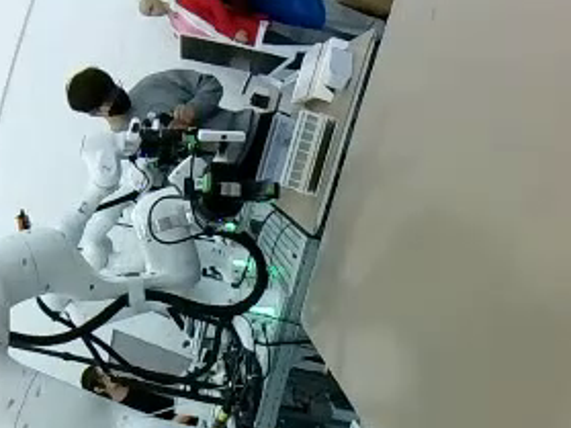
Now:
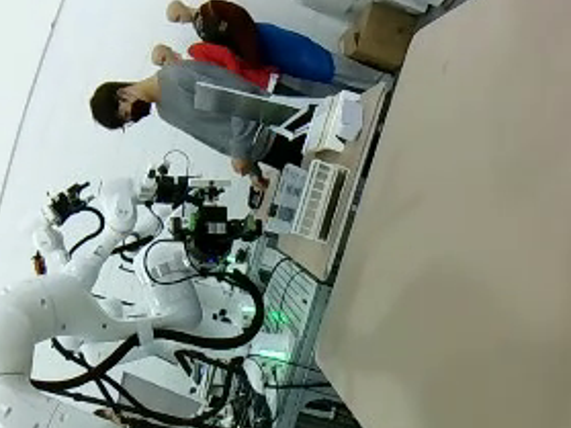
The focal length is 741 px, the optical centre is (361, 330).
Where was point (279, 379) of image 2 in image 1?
[269, 336]
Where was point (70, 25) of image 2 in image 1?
out of view
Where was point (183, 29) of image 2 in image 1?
out of view
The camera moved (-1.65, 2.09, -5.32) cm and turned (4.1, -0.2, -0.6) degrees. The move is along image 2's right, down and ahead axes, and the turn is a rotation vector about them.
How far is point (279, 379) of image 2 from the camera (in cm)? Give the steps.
Same point in image 1: (269, 336)
Lens distortion: small
Without the rotation = (269, 336) rotated by (-4.1, 0.2, 0.6) degrees = (271, 388)
Shift in y = 388 − 379 = 9 px, too small to triangulate
Depth by eye ≈ 214.7 cm
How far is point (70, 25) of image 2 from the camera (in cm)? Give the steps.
Same point in image 1: out of view, so can't triangulate
Depth by eye ≈ 407.9 cm
